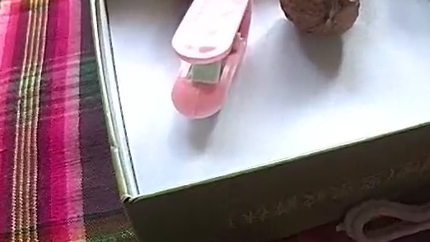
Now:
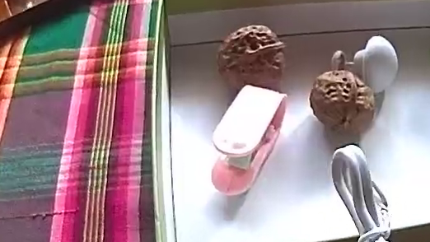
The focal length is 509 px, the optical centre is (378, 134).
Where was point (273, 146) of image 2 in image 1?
[242, 55]
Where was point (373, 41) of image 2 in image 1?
out of view
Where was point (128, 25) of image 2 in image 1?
out of view
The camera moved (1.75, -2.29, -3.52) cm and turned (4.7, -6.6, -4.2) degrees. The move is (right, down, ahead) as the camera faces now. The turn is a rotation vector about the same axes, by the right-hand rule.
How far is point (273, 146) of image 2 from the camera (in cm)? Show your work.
Same point in image 1: (242, 55)
Lens distortion: too large to triangulate
Depth ≈ 21.2 cm
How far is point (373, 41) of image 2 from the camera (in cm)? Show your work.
Same point in image 1: out of view, so can't triangulate
Depth ≈ 23.2 cm
